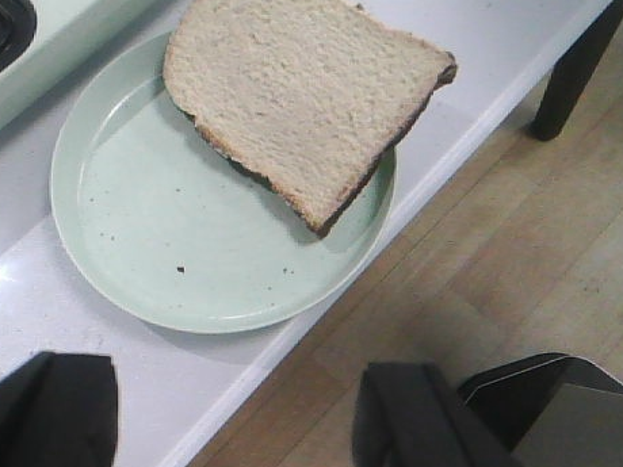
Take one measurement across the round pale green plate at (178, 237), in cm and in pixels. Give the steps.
Actual span ≈ 17.7 cm
Edge pixels: (62, 129), (346, 278)
Span in the image = √((346 − 62)² + (278 − 129)²) = 321 px
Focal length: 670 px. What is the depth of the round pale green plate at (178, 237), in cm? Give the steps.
Depth = focal length × actual span / span in the image = 670 × 17.7 / 321 = 36.9 cm
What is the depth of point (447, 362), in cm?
103.5
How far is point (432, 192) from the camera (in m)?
0.36
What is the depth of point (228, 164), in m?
0.38
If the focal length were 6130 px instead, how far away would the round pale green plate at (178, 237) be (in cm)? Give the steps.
Depth = focal length × actual span / span in the image = 6130 × 17.7 / 321 = 338.0 cm
